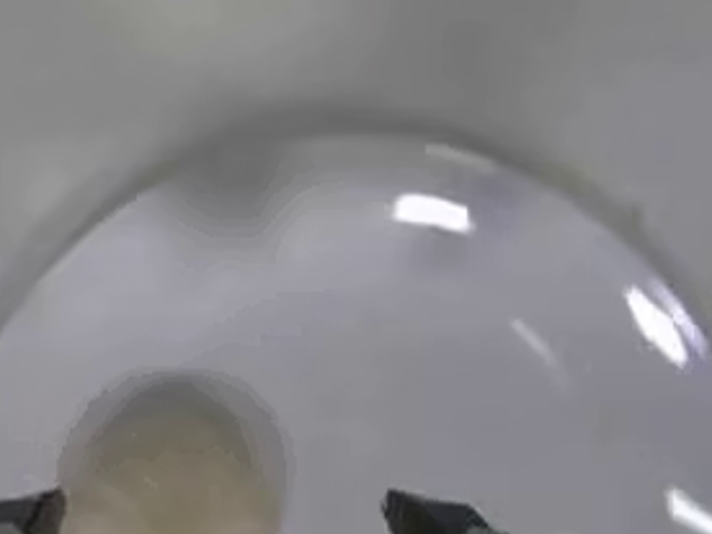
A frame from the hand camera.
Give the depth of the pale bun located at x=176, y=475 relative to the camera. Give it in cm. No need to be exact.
32

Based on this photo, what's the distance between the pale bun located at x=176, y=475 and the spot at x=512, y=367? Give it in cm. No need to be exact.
14

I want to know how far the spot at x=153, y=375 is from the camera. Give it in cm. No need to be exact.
32

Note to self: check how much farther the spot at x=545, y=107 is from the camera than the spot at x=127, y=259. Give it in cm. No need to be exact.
6

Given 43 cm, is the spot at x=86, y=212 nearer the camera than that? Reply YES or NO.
YES.

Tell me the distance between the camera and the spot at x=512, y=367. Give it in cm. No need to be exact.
36

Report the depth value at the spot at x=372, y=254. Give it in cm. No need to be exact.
35

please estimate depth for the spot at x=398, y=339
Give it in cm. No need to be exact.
35

